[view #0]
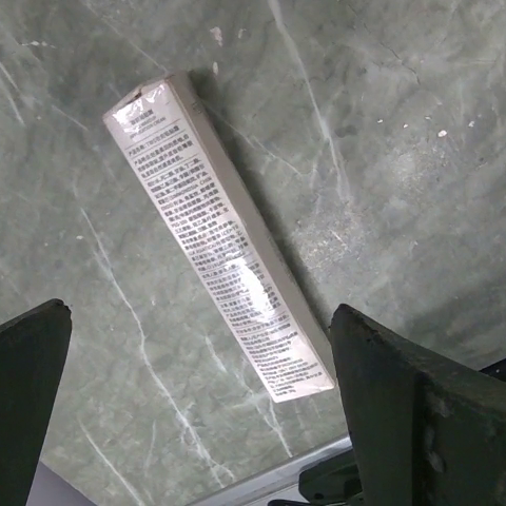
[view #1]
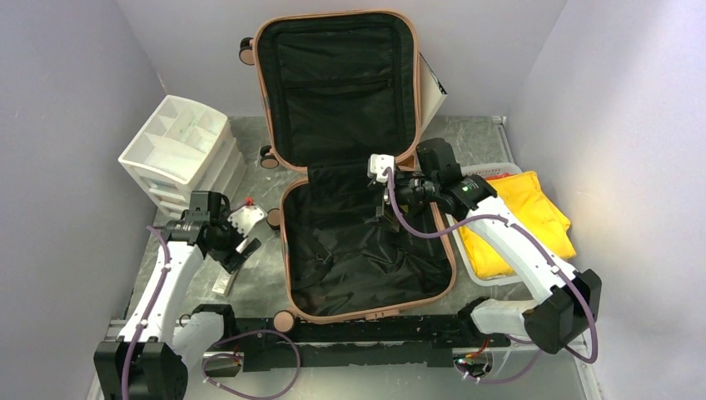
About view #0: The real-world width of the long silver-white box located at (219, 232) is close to 1.5 inches.
